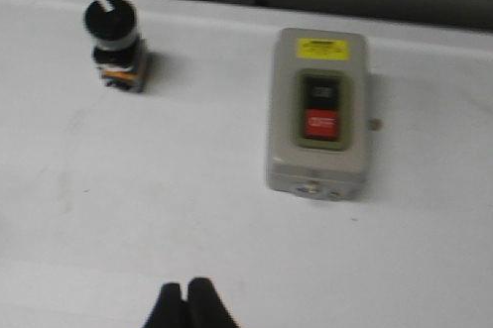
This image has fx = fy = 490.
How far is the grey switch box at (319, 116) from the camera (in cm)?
32.0
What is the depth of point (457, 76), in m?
0.36
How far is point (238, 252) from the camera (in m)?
0.32
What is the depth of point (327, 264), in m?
0.32
